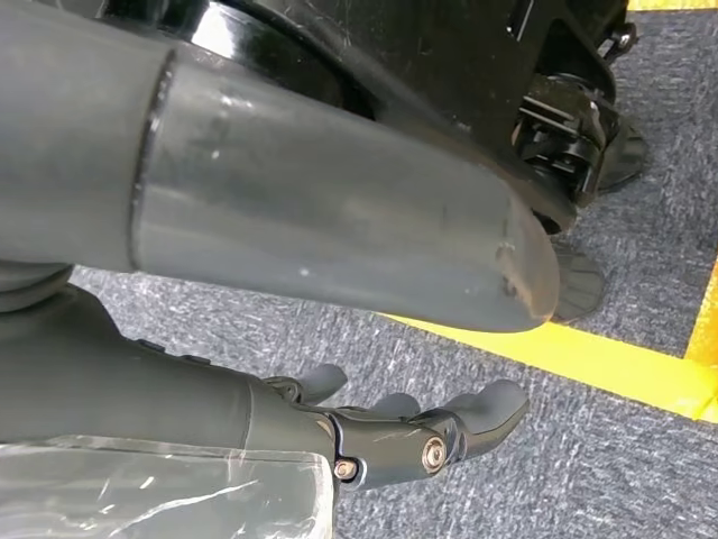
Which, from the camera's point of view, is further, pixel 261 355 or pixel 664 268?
pixel 261 355

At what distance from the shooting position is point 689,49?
0.598m

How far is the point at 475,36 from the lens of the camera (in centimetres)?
18.8

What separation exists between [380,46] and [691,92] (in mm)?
607

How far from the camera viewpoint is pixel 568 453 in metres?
0.554

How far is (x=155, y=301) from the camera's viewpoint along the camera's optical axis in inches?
40.58

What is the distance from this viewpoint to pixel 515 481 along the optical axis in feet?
1.897

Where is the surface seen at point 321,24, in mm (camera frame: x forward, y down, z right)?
(156, -78, -12)

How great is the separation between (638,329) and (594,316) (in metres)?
0.053

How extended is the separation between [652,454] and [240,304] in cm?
68.8

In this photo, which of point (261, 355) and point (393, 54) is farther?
point (261, 355)

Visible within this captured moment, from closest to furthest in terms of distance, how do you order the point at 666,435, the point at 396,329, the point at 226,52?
the point at 226,52, the point at 666,435, the point at 396,329

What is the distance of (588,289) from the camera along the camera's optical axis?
58.1 cm

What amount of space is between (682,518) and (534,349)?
23.6 centimetres

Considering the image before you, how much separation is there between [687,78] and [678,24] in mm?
85

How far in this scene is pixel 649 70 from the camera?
24.38 inches

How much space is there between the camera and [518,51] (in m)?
0.202

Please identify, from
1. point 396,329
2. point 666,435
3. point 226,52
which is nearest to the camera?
point 226,52

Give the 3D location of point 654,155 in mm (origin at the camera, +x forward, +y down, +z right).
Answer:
(588, -146, 378)

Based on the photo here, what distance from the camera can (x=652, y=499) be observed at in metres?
0.497

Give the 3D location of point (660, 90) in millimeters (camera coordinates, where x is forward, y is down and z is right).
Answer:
(606, -236, 397)

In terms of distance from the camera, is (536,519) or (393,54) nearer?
(393,54)

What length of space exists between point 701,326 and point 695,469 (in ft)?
0.512
